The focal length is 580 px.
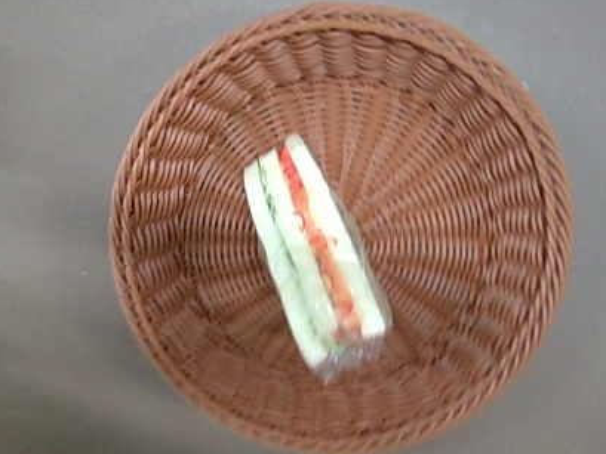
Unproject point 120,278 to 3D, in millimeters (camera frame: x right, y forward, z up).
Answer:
(-121, 376, -35)

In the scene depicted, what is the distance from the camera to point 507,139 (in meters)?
0.363

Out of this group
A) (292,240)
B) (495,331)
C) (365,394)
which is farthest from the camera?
(365,394)

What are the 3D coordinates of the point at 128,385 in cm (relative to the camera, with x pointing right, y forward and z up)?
(-14.0, 44.5, -12.7)

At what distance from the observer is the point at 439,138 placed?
0.394m

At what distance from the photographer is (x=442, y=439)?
1.462ft

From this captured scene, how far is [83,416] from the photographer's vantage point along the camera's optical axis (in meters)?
0.450

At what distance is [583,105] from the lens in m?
0.404

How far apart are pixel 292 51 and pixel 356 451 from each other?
0.878 feet

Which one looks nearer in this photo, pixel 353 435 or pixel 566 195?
pixel 566 195

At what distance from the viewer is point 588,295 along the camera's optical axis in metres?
0.425

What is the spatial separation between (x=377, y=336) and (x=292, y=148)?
0.435 ft

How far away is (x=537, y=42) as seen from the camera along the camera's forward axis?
39.9 cm

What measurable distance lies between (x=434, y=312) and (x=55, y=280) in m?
0.287

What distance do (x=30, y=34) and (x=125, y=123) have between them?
0.284ft

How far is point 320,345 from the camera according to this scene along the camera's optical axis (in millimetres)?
300

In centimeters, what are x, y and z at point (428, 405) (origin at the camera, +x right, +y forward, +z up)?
(8.7, 39.2, -12.5)

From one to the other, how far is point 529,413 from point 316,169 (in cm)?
26.1

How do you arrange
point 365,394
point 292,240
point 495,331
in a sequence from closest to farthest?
1. point 292,240
2. point 495,331
3. point 365,394

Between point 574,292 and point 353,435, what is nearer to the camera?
point 353,435

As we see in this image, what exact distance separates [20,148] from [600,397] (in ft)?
1.556

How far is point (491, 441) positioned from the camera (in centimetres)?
44.5
